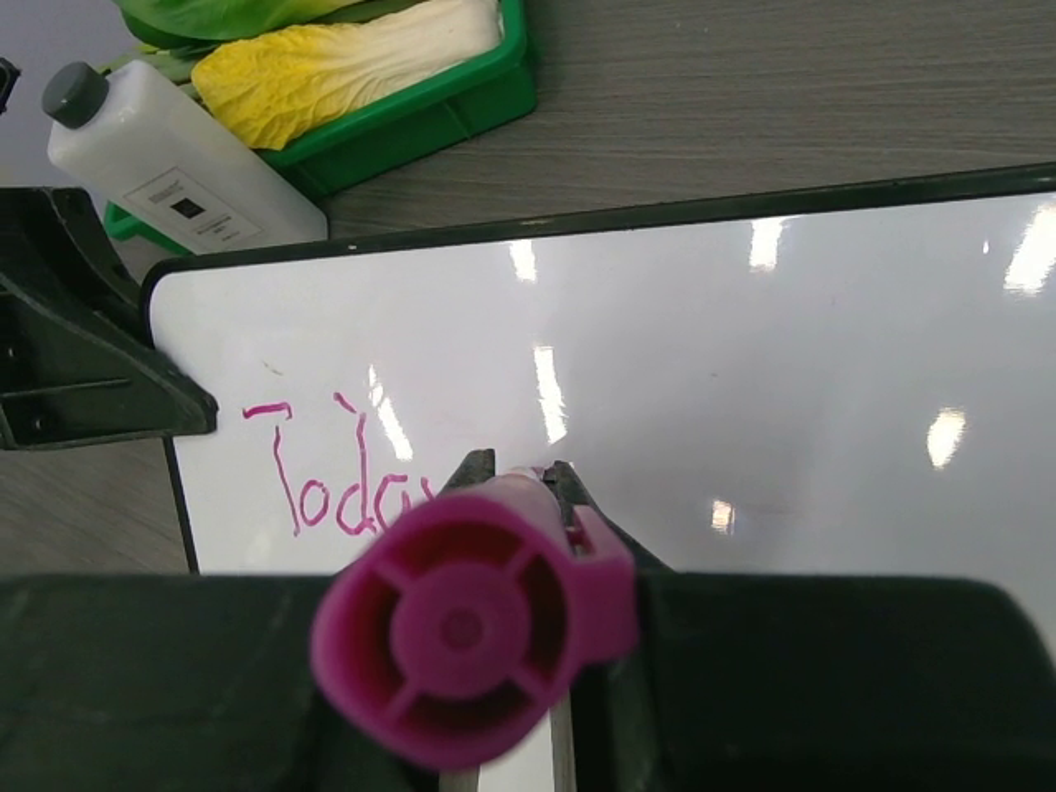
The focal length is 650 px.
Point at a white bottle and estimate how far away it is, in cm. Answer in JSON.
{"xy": [134, 139], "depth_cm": 35.9}
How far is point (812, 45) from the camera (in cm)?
37.8
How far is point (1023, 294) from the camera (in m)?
0.131
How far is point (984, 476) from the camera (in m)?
0.141
